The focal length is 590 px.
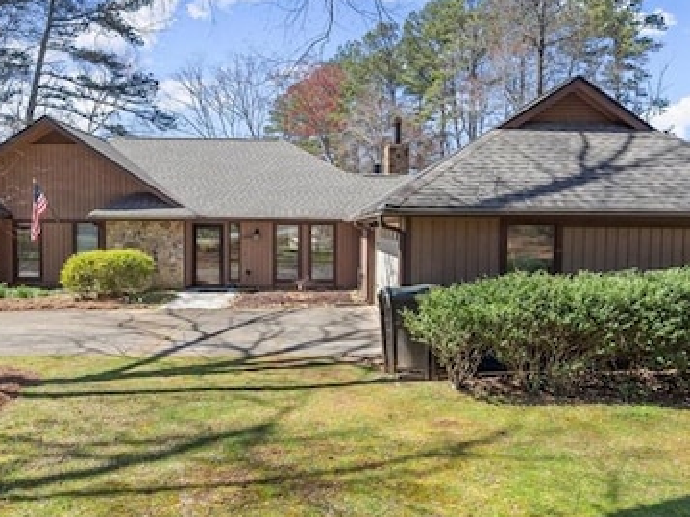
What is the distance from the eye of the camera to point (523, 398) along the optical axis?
289 inches

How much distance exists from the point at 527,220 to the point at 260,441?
6891 millimetres

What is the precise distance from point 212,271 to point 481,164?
1011 centimetres

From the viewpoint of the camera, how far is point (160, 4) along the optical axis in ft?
24.1

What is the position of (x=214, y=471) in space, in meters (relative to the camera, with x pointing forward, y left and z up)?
(5.16, 1.13, -1.84)

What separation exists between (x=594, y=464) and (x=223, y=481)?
3287mm

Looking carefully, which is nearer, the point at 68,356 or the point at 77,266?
the point at 68,356

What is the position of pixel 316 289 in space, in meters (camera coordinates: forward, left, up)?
(18.44, 0.90, -0.94)

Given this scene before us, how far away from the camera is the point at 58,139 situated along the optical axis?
18.3m

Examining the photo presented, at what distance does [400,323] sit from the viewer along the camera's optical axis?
27.8 ft

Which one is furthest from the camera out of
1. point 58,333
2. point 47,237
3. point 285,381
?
point 47,237

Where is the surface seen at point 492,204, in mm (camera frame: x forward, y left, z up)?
(10332, -2579, 948)

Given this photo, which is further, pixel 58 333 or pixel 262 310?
pixel 262 310

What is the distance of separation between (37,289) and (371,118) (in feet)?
68.7

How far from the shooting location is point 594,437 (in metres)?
6.10

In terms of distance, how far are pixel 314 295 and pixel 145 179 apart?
256 inches

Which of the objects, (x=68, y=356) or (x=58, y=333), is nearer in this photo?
(x=68, y=356)

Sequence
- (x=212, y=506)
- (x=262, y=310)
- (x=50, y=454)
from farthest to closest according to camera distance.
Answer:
(x=262, y=310) > (x=50, y=454) > (x=212, y=506)

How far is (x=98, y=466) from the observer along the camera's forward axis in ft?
17.2

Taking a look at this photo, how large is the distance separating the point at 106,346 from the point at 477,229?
6873 millimetres

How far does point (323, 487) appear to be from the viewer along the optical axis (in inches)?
192

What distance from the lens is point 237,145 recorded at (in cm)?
2301

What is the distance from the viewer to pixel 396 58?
3437cm
